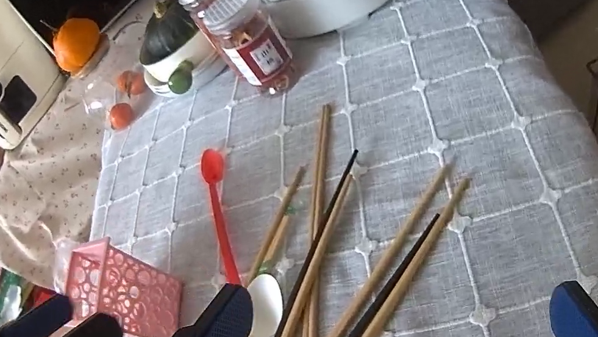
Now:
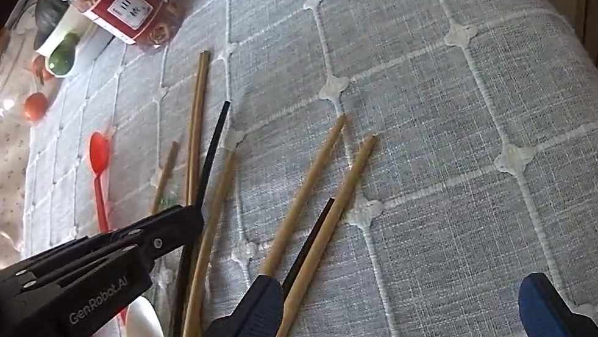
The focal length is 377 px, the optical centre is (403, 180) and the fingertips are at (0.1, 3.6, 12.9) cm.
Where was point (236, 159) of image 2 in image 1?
[360, 185]
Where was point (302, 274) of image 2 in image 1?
[414, 260]
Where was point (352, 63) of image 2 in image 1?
[450, 132]
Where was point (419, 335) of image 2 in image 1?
[492, 297]
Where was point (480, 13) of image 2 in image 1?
[533, 109]
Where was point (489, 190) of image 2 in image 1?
[536, 213]
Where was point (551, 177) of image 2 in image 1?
[572, 206]
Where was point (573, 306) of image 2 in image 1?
[585, 277]
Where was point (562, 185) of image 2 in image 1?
[578, 211]
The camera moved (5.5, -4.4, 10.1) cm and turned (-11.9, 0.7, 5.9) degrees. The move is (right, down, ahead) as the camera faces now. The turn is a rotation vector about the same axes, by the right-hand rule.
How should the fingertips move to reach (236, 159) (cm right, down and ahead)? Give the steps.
In image 1: (360, 185)
Lens distortion: too large to triangulate
Estimated depth ≈ 20.0 cm
Right of the camera ≈ -9.6 cm
Down from the camera ≈ -1.2 cm
From the fingertips = (right, down, depth) - fingertips = (-9.6, -1.2, 20.0) - (0.1, 3.6, 12.9) = (-9.7, -4.8, 7.1) cm
Between the fingers? no
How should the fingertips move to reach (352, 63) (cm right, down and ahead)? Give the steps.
In image 1: (450, 132)
Lens distortion: small
Without the rotation = (450, 132) rotated by (11.9, -0.7, -5.9) degrees = (438, 45)
Shift in x = 438 - 352 = 86 px
Pixels from centre = 438 - 403 = 35 px
Depth = (focal length · move right - pixels from centre · move ahead) / shift = (377 · 5.5 - 35 · 10.1) / 86 = (2073.5 - 353.5) / 86 = 1720 / 86 = 20.0 cm
Right of the camera ≈ -2.8 cm
Down from the camera ≈ -6.5 cm
From the fingertips = (right, down, depth) - fingertips = (-2.8, -6.5, 20.0) - (0.1, 3.6, 12.9) = (-2.9, -10.1, 7.1) cm
Between the fingers? no
